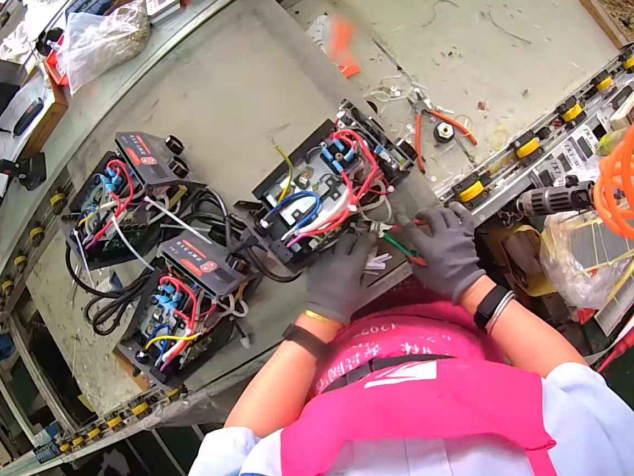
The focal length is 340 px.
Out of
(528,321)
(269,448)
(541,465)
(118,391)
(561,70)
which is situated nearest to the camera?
(541,465)

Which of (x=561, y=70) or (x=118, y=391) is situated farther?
(x=118, y=391)

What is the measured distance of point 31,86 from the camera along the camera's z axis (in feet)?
1.92

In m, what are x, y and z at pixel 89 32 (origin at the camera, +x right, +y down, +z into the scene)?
(-0.495, -0.448, 0.505)

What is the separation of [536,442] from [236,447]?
0.876 feet

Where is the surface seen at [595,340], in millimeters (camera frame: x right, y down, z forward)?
(550, 201, 472)

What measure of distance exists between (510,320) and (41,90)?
110.7cm

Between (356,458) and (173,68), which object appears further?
(173,68)

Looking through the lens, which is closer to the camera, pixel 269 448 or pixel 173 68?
pixel 269 448

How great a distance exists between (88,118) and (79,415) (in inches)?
37.72

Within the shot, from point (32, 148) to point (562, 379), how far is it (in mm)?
1107

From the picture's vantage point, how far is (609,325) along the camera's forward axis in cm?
45.7

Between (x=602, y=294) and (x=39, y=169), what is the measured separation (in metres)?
1.20

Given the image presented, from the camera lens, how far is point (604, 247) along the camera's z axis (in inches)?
17.15

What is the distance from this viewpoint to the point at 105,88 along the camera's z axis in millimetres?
603

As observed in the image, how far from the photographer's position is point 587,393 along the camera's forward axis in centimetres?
23.3

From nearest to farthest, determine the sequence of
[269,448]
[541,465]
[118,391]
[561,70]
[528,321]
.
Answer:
[541,465] < [269,448] < [528,321] < [561,70] < [118,391]

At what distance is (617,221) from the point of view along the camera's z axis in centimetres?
20.0

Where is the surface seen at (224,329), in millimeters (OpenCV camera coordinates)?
(-157, 155, 544)

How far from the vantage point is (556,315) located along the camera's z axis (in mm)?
824

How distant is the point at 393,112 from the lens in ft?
1.91

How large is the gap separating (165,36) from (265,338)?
644 mm

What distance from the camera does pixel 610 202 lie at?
0.20 metres
